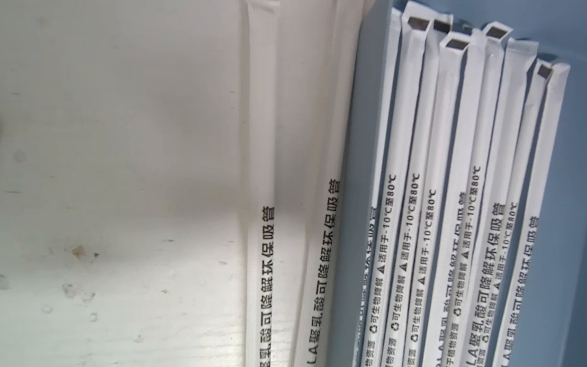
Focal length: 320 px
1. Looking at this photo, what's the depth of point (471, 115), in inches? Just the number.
6.3
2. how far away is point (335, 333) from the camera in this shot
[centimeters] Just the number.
14.9
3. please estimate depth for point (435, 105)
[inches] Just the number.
6.3
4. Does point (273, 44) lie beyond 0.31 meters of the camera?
no
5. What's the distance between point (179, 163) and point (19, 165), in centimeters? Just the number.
5.5
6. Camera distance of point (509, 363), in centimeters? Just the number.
18.2
